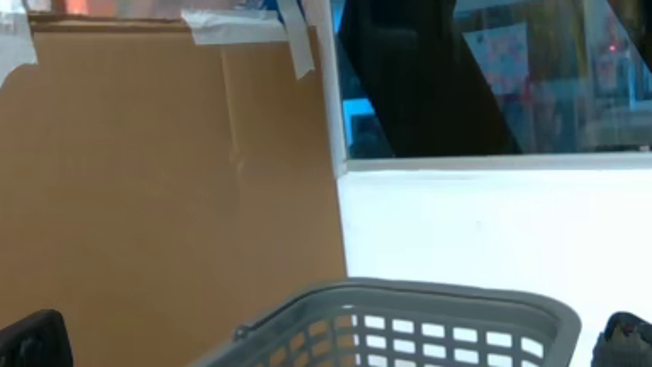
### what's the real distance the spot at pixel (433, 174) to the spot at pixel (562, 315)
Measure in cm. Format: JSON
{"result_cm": 35.3}

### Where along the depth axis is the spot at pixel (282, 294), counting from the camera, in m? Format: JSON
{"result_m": 0.786}

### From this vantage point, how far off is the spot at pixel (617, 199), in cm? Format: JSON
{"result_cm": 68.4}

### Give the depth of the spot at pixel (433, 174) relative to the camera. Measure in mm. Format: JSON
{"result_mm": 815}

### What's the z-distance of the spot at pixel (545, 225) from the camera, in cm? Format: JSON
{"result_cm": 73.8}

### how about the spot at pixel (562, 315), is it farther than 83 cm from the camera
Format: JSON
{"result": false}

